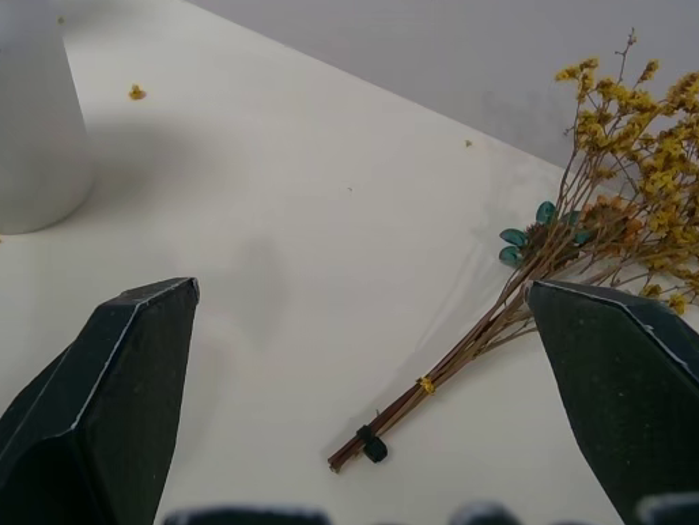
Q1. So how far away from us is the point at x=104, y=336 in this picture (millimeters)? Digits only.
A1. 69

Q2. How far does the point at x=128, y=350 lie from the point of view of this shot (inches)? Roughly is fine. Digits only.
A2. 3

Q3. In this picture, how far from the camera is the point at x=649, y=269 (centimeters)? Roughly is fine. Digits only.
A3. 31

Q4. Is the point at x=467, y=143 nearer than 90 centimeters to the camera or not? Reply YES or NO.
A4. YES

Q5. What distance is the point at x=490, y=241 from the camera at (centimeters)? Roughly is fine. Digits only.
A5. 34

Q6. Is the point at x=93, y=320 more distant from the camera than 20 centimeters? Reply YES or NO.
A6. NO

